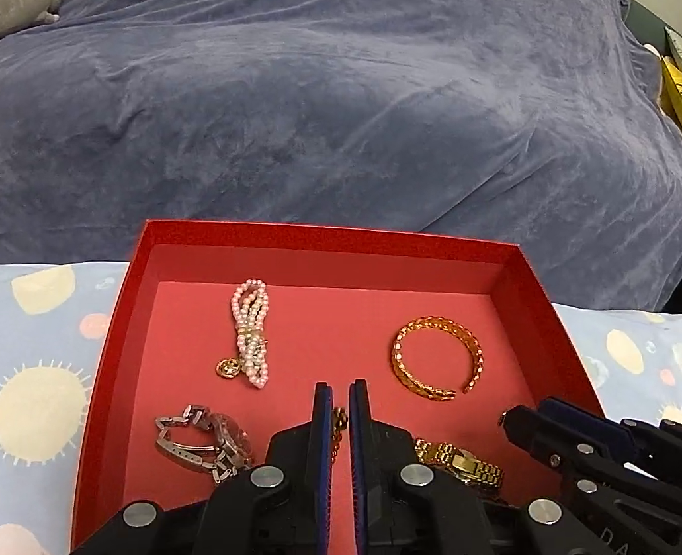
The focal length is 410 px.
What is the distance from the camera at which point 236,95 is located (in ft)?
1.85

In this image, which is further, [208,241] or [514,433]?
[208,241]

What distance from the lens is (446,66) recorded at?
735 mm

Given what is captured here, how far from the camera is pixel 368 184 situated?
652 millimetres

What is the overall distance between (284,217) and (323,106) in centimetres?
19.1

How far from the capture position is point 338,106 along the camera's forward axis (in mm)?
596

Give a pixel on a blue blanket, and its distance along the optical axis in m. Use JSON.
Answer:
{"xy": [307, 49], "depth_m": 0.644}

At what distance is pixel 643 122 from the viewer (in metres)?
0.86

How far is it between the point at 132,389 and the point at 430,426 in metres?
0.16

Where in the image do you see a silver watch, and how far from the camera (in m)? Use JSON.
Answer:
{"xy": [201, 440], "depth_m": 0.180}

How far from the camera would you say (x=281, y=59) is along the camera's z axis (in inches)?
23.48

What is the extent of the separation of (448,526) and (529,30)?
3.991 ft

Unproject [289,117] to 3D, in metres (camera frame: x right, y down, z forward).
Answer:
(-0.079, -0.245, 0.592)

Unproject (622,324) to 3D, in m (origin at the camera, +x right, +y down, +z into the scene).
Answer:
(0.259, 0.040, 0.311)

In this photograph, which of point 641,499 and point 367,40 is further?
point 367,40

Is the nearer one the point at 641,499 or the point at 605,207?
the point at 641,499

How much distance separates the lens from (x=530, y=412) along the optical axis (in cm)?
15.7

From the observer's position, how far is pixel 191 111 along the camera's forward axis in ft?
1.84

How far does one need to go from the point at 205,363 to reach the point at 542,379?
0.20 m

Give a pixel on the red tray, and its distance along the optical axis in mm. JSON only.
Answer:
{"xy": [327, 234], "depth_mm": 238}
